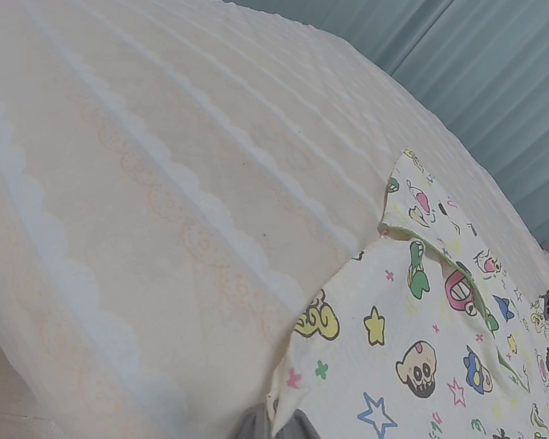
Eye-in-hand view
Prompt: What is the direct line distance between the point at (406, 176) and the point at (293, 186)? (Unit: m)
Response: Looks like 0.212 metres.

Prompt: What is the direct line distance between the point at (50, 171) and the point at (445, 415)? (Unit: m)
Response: Looks like 0.273 metres.

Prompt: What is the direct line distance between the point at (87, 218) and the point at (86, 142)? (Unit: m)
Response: Looks like 0.057 metres.

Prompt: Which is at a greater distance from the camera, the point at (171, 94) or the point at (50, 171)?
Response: The point at (171, 94) is more distant.

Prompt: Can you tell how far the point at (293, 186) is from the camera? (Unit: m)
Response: The depth is 0.202 metres.

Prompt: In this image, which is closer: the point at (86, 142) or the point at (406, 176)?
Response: It's the point at (86, 142).

